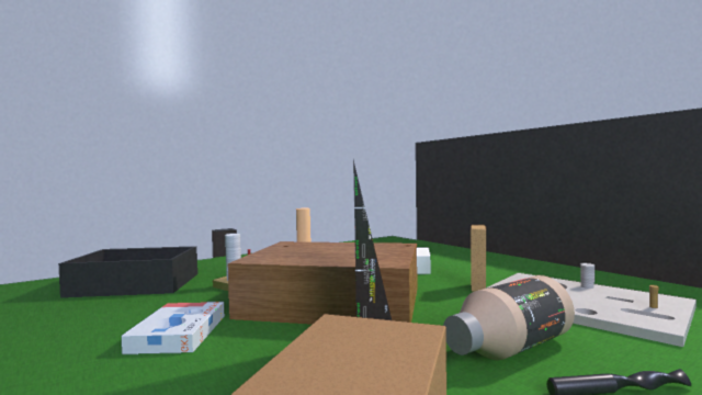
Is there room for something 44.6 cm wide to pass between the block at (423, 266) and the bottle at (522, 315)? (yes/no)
no
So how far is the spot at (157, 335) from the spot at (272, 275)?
12.0 cm
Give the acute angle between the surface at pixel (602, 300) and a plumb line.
89 degrees
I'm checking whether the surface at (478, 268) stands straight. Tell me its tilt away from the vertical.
0 degrees
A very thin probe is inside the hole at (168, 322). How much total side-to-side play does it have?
3.1 cm
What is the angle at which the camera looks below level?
3 degrees
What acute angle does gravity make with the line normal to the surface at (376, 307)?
90 degrees
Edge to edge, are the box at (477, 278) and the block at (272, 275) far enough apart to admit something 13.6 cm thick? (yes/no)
no
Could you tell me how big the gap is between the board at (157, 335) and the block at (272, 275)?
0.9 cm
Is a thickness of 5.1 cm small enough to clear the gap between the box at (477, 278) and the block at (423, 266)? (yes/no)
yes
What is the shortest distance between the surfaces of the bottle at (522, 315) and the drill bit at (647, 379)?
3.4 cm
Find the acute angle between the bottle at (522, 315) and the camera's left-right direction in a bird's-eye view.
33 degrees
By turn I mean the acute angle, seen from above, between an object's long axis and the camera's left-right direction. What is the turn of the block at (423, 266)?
82 degrees
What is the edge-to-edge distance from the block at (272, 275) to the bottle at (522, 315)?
5.7 cm
